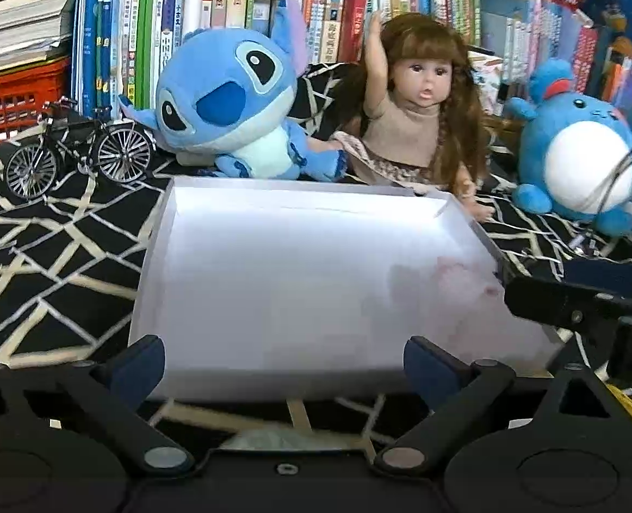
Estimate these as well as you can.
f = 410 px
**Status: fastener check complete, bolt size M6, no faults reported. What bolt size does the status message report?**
The status message reports a bolt size of M6.

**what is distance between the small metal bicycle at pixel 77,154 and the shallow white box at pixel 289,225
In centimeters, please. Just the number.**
25.5

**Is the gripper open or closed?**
Open.

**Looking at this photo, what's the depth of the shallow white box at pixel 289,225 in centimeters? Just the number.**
37.9

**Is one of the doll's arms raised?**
Yes, one is raised.

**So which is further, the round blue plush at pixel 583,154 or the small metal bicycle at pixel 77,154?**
round blue plush

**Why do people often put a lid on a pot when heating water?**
A lid traps heat and steam, so the water boils sooner.

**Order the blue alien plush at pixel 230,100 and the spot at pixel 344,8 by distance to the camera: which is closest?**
blue alien plush

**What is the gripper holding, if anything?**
Nothing.

